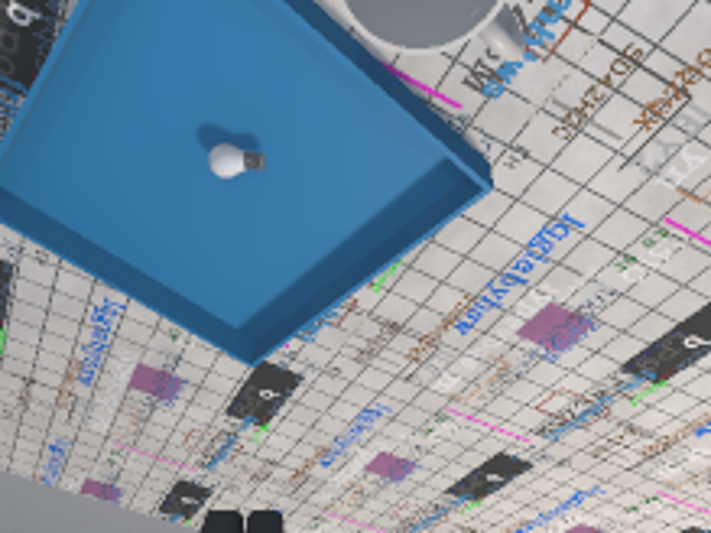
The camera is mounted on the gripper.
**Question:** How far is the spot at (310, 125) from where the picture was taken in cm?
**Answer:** About 42.0 centimeters.

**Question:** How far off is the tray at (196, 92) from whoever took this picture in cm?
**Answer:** Its depth is about 41.1 centimeters.

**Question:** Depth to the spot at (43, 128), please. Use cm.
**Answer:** About 43.7 centimeters from the camera.

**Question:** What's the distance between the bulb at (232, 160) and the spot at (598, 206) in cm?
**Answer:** Estimated: 25.5 centimeters.

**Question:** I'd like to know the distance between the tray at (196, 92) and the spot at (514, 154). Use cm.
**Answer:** Close to 21.2 centimeters.

